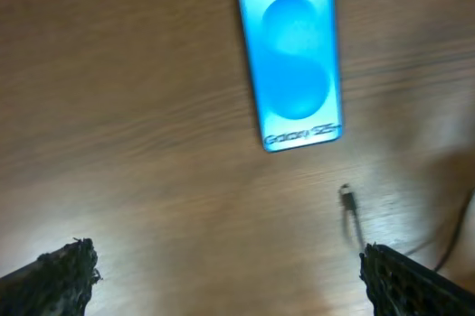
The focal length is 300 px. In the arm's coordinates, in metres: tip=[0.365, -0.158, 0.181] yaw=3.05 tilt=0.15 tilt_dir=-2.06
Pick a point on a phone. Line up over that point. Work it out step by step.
Phone: at (289, 18)
Spot straight below the gripper: (221, 127)
Offset right in the picture ≈ 0.056 m
Offset up in the picture ≈ 0.093 m
Picture right, in the arm's axes = (cos(yaw), sin(yaw)) = (cos(3.05), sin(3.05)) = (-0.996, 0.091)
Picture up, in the arm's axes = (-sin(yaw), cos(yaw)) = (-0.091, -0.996)
Move = offset right × picture right + offset up × picture up = 0.056 × (-0.996, 0.091) + 0.093 × (-0.091, -0.996) = (-0.064, -0.088) m
Target = tip + move = (0.365, -0.158) + (-0.064, -0.088) = (0.301, -0.246) m
Length of the move = √((-0.064)² + (-0.088)²) = 0.109 m
Lined up already (within 0.02 m)? 0.109 ≥ 0.02, so no
